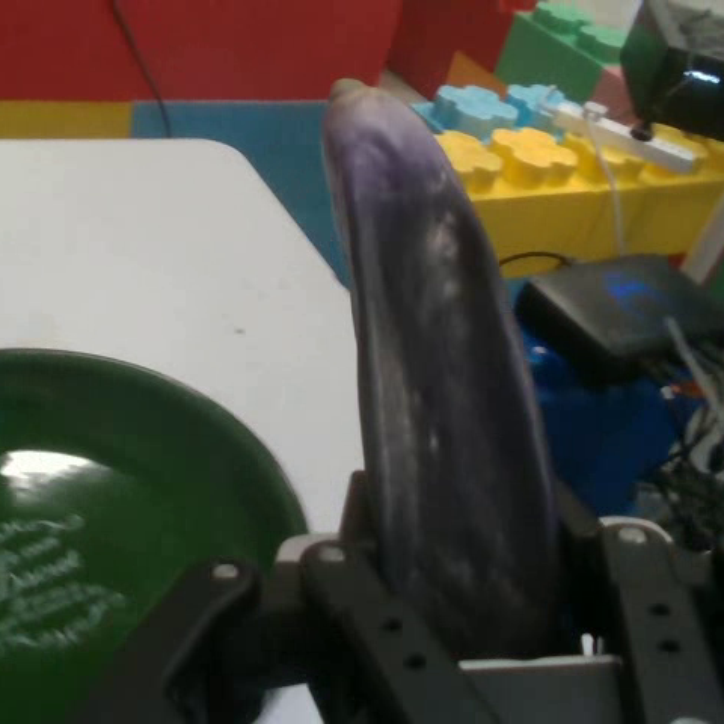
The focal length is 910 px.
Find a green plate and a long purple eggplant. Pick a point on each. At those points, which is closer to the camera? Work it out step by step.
Green plate: at (5, 504), depth ≈ 39.4 cm
Long purple eggplant: at (457, 463), depth ≈ 15.4 cm
Depths: 15.4 < 39.4
Answer: long purple eggplant
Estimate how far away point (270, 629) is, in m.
0.135
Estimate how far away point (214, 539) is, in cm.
39.8
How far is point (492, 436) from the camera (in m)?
0.156
